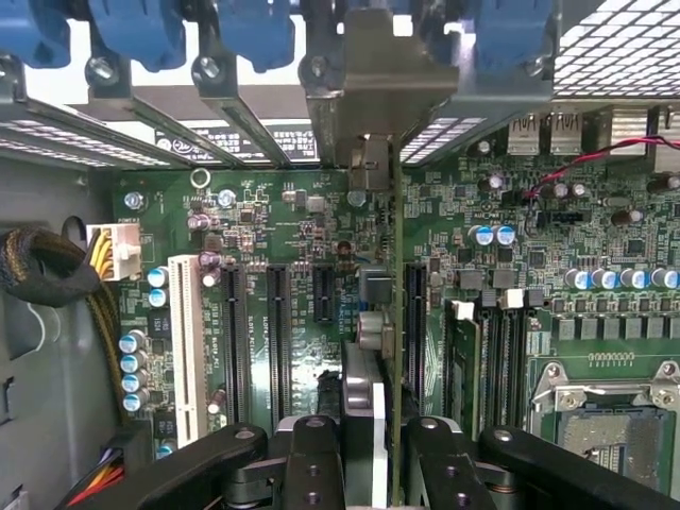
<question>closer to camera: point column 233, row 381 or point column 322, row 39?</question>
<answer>Point column 322, row 39 is closer to the camera.</answer>
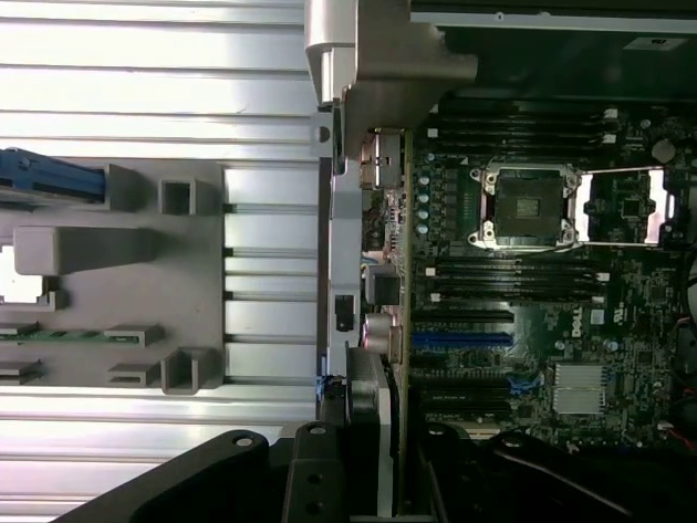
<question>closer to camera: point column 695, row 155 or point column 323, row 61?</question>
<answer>Point column 323, row 61 is closer to the camera.</answer>
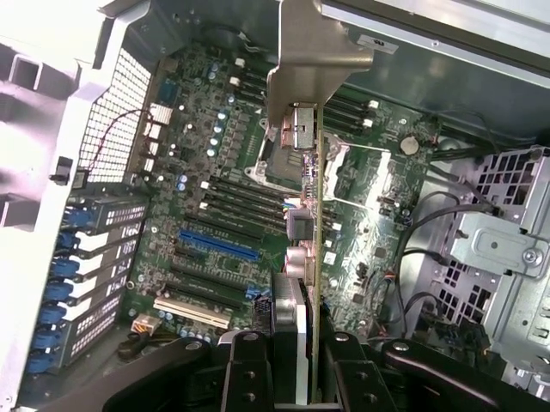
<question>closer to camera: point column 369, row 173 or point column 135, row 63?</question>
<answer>Point column 135, row 63 is closer to the camera.</answer>
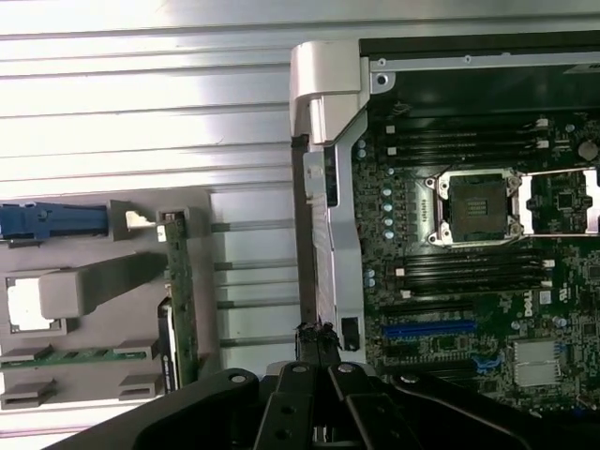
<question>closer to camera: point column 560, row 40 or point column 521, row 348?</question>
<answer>Point column 560, row 40 is closer to the camera.</answer>
